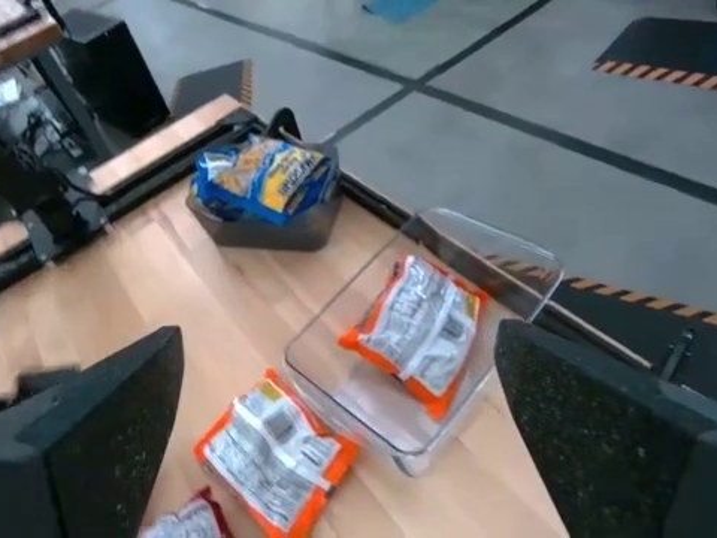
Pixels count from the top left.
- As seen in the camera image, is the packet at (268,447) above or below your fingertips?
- Below
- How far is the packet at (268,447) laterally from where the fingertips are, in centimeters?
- 3.7 cm left
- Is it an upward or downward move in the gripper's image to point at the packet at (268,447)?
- Down
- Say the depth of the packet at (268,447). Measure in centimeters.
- 46.7 cm
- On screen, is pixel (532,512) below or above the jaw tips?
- Below
